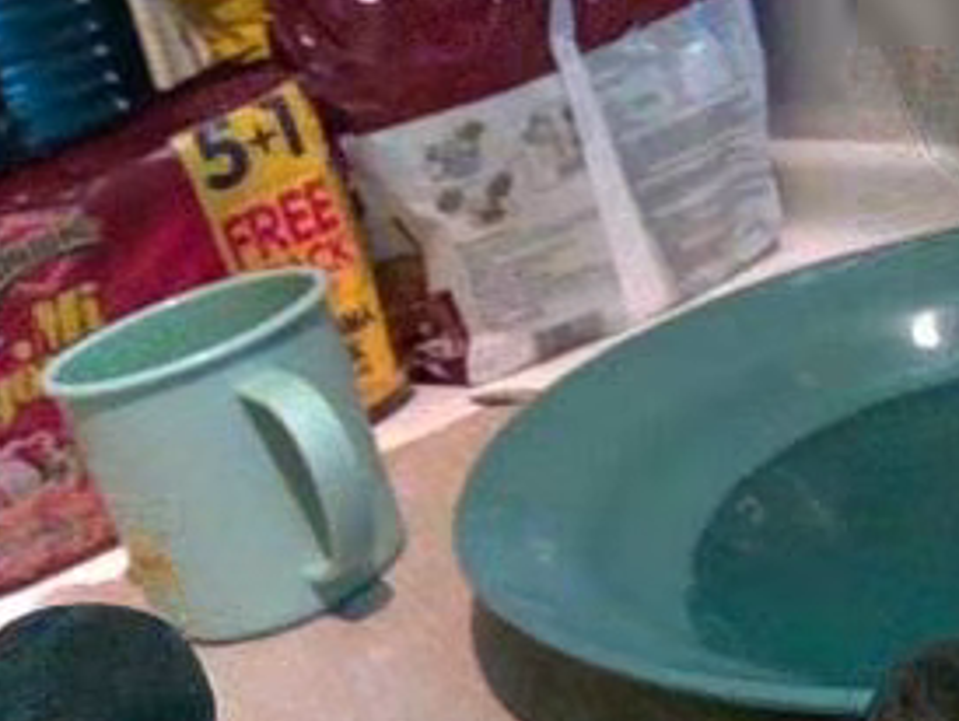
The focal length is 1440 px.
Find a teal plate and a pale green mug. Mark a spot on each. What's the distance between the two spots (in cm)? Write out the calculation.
Teal plate: pixel (834, 498), depth ≈ 32.8 cm
Pale green mug: pixel (211, 407), depth ≈ 35.1 cm
Difference across the image ≈ 14.8 cm
Depth difference = 35.1 - 32.8 = 2.3 cm
Distance = √(difference across the image² + depth difference²) = √(14.8² + 2.3²) = 15.0 cm
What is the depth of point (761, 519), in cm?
32.8
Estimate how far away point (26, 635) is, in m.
0.090
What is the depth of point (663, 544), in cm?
31.9
